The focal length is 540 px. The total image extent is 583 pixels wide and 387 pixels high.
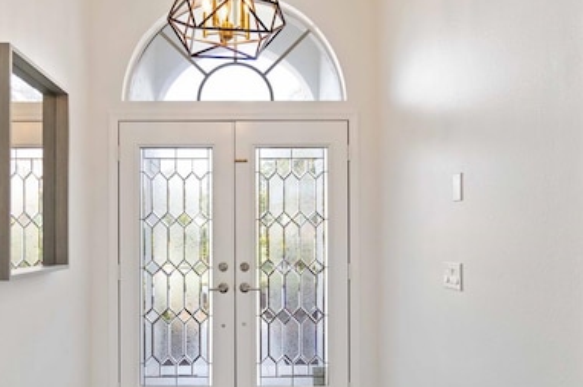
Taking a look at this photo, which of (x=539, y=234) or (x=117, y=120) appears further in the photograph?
(x=117, y=120)

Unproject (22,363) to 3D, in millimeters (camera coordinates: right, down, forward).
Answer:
(-1178, 740, 2201)

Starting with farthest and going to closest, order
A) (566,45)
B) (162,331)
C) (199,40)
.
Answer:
(162,331)
(199,40)
(566,45)

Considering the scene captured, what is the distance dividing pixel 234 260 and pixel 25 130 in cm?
155

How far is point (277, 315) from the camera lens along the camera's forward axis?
348 centimetres

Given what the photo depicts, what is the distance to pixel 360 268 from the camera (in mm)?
3519

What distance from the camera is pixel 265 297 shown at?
347 cm

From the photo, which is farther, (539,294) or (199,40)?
(199,40)

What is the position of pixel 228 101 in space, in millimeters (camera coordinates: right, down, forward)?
(-415, -588, 3537)

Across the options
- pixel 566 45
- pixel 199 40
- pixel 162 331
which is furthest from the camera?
pixel 162 331

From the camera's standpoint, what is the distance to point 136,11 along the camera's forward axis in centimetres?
353

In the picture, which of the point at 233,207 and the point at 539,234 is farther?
the point at 233,207

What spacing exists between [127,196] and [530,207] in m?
2.46

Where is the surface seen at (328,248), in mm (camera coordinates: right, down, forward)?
(231, 364, 3524)

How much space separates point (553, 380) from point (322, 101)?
7.86ft

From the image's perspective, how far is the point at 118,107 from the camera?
3.46 metres

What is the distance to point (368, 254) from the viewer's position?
3.54 m

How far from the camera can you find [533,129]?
67.3 inches

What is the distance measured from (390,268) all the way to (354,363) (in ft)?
2.39

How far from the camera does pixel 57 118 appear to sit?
110 inches

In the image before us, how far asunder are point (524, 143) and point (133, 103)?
247 centimetres

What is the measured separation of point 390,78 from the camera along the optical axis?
3.31 metres

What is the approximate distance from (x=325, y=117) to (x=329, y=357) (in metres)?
1.56
